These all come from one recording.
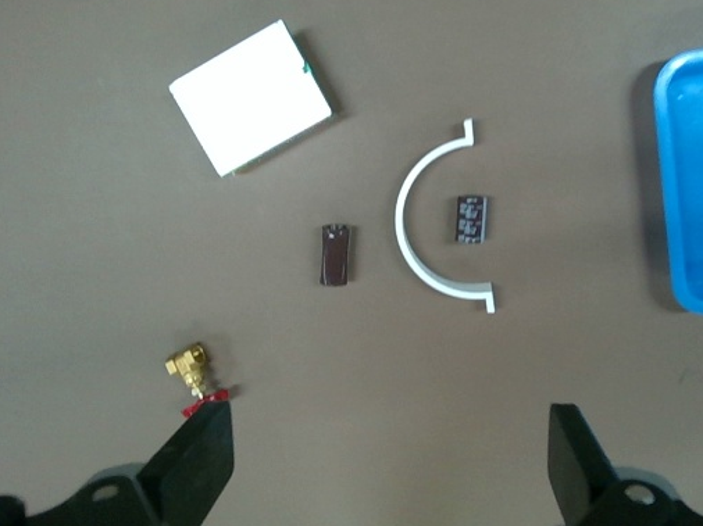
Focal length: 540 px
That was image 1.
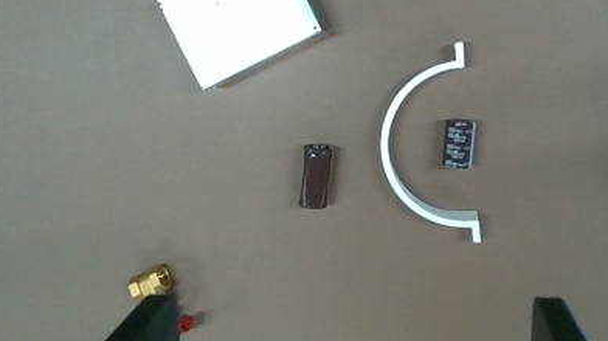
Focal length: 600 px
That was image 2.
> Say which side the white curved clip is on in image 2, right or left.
right
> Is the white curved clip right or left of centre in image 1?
right
